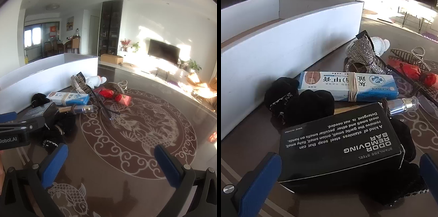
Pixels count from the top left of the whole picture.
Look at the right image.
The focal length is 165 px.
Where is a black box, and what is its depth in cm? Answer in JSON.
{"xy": [340, 148], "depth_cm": 12.6}
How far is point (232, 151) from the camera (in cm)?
15.7
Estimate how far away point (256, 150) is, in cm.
16.6
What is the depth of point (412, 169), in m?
0.133
